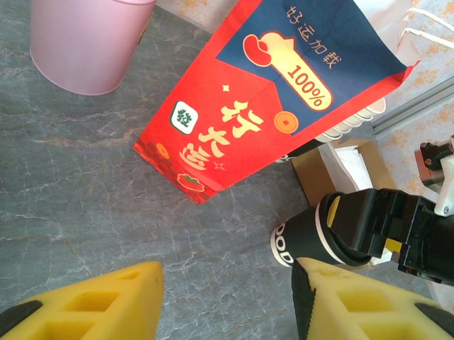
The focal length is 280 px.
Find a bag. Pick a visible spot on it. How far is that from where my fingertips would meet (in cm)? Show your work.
Where the fingertips would meet: at (227, 273), depth ~ 9.4 cm
Bag: at (234, 120), depth ~ 24.3 cm
Forward = object depth - fingertip depth = 24.3 - 9.4 = 14.9 cm
Right of the fingertips ~ 0.8 cm
Down from the fingertips ~ -7.8 cm
Distance = sqrt(forward**2 + right**2 + down**2) = sqrt(14.9**2 + 0.8**2 + (-7.8)**2) = 16.8 cm
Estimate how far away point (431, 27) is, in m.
0.559
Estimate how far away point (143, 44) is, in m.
0.423
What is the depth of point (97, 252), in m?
0.272
